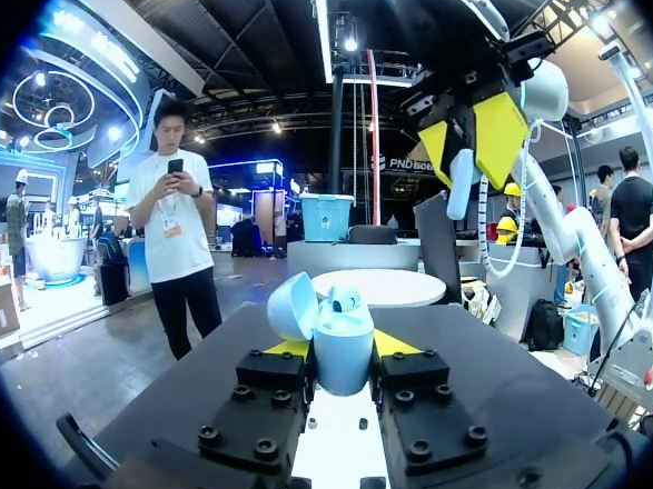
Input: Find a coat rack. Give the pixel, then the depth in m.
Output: I'd need a view that shows the coat rack, and this one doesn't.
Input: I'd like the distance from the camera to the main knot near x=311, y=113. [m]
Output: I can't see the main knot here.
Input: Locate any case with one point.
Output: x=344, y=362
